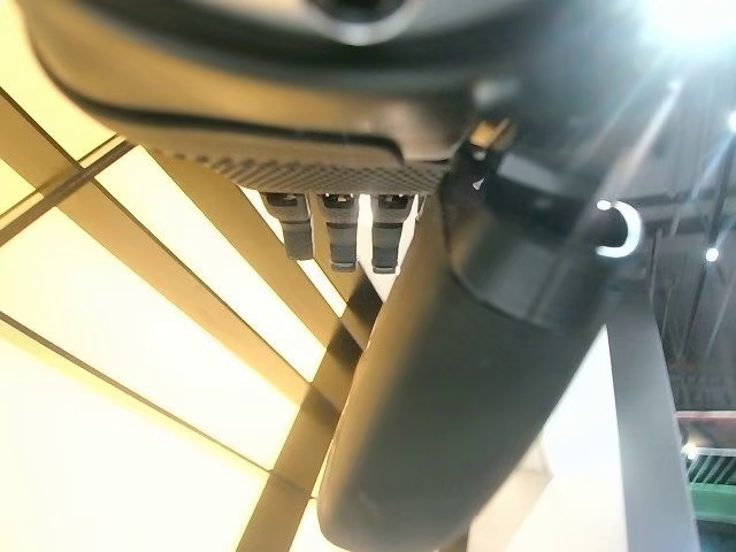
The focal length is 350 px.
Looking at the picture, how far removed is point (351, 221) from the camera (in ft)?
0.45

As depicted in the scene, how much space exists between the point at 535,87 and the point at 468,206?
0.71 inches

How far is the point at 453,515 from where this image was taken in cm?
8.3

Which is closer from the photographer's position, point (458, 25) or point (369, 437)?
point (458, 25)

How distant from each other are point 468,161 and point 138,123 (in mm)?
51

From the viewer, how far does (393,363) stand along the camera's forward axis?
0.07m

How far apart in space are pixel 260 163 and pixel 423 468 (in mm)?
71

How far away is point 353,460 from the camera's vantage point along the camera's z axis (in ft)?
0.27

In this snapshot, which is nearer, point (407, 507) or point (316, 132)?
point (316, 132)

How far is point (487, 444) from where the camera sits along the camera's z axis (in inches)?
2.83

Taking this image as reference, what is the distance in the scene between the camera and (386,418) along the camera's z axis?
0.241 feet

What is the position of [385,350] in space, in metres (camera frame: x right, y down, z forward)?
(0.001, 0.011, 0.070)

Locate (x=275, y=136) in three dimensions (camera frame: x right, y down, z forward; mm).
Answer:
(-17, -25, 55)

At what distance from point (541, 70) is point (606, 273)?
0.03 m

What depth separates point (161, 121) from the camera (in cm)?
5.2

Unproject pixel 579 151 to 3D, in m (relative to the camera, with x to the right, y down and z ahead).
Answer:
(0.028, -0.020, 0.049)

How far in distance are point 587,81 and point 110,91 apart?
0.204 feet

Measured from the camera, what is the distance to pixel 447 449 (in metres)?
0.07

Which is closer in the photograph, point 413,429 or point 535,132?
point 535,132

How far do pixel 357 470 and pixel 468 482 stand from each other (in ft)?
0.08

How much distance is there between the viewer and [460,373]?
64 mm
